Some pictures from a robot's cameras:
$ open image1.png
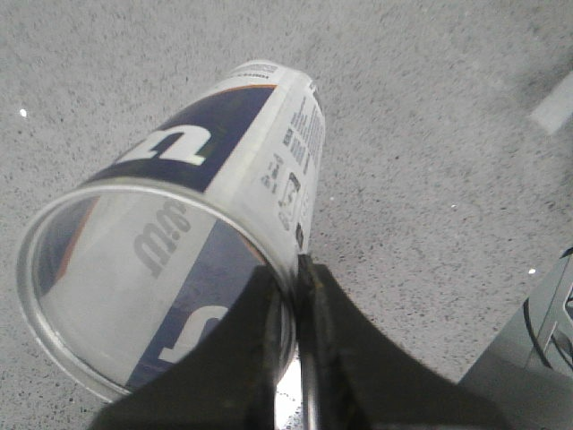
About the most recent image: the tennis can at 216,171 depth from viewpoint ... 11.8 cm
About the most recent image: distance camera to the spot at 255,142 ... 13.9 cm
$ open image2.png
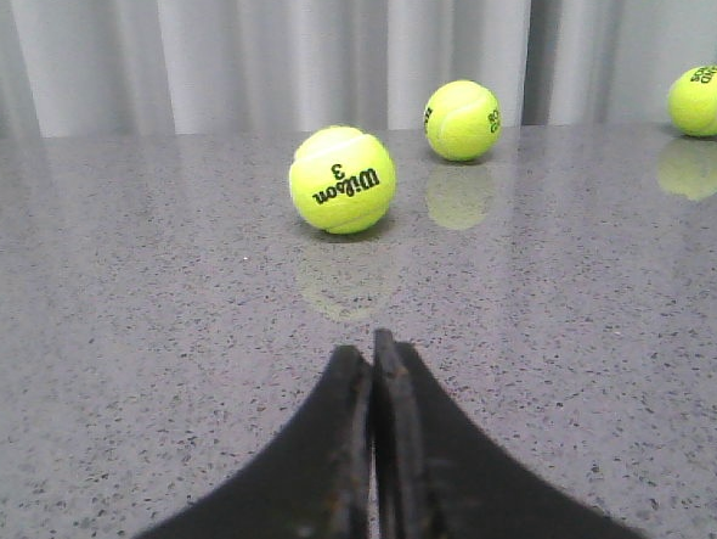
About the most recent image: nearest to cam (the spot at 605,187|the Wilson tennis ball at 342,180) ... the Wilson tennis ball at 342,180
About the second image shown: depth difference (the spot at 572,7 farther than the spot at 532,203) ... 16.7 cm
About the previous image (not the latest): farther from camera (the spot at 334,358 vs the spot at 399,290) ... the spot at 399,290
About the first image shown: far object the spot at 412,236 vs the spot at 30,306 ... the spot at 412,236
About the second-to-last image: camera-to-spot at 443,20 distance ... 40.7 cm
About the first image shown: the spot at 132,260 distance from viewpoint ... 16.4 cm
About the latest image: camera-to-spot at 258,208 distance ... 44.7 cm
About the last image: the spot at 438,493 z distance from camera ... 6.9 cm
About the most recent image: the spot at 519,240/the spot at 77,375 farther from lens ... the spot at 519,240
